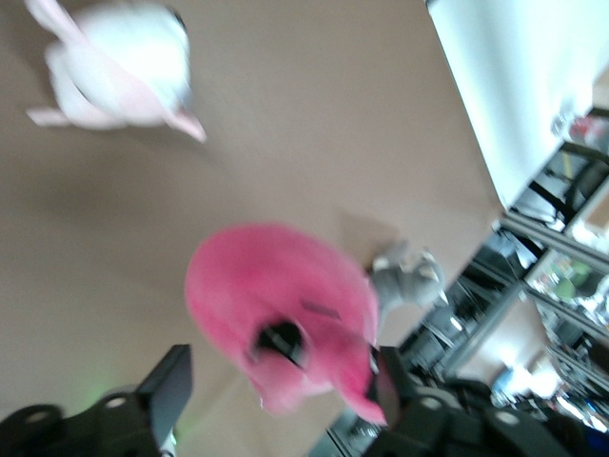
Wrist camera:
1. what's the real distance point x=363, y=89 to point x=536, y=112
I need it in mm. Roughly is fine. Return JSON.
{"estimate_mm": 644}
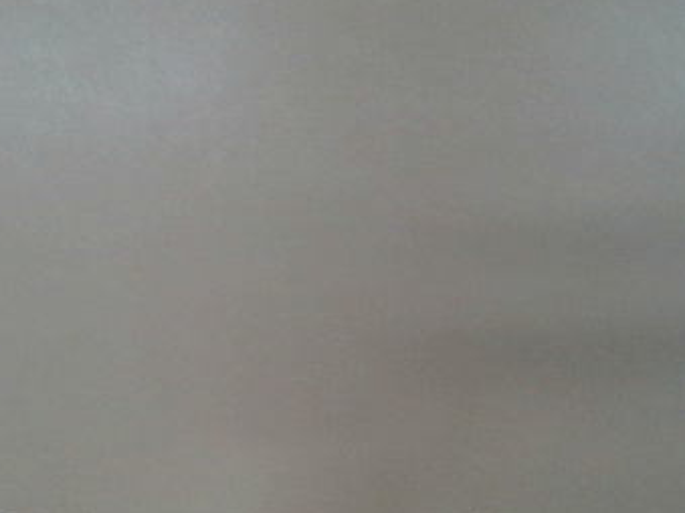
2. what's the real distance point x=502, y=283 to point x=110, y=136
I need it in mm. Roughly is fine. Return JSON.
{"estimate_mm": 336}
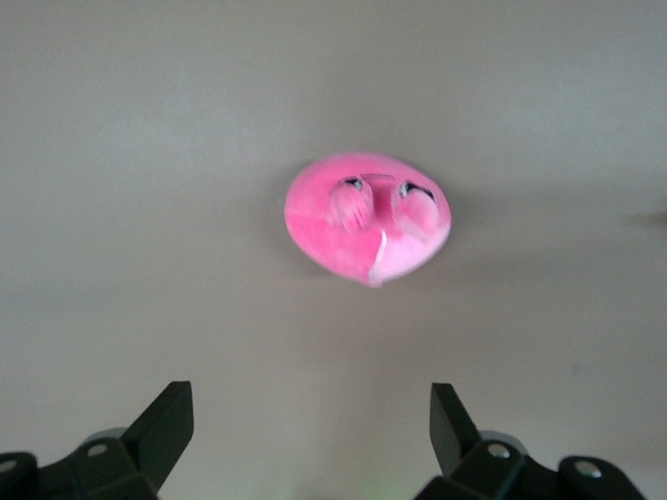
3. what's the real distance point x=96, y=58 to point x=4, y=349
I need it in mm. Roughly is fine. Return JSON.
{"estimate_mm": 441}
